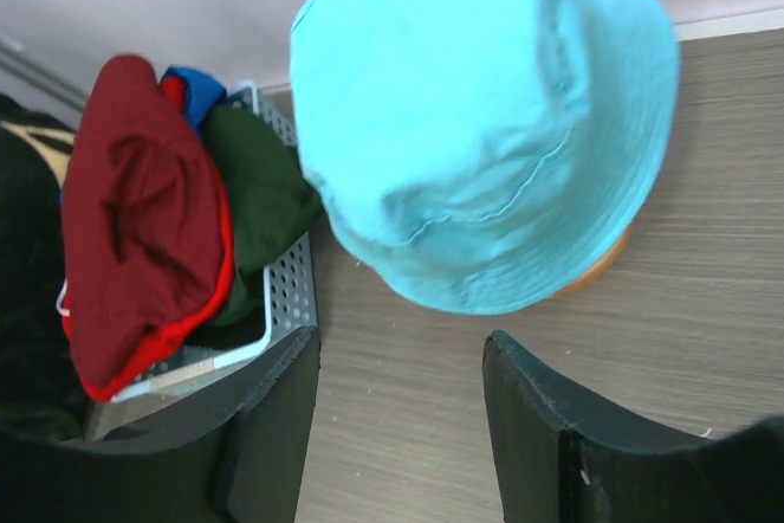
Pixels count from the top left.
Q: In the OpenGL convention, where the camera looks down the negative z axis, which object has a z value nearer to zero, the red hat seen at 147,230 or the blue cap seen at 485,95?
A: the blue cap
Q: Applying a synthetic depth-of-field filter focused right near the lens, which would lose more detail, the red hat seen at 147,230 or the blue cap seen at 485,95?
A: the red hat
Q: Moving the red hat seen at 147,230 which way, left or right, would make it more off-centre in the picture?
A: left
Q: With the gripper at the image centre, which of its sides is less likely to bump the red hat seen at 147,230, right or left?
A: right
Q: Reading the picture downward from its upper edge, which comes last, the blue cap seen at 485,95 or the red hat seen at 147,230?
A: the red hat
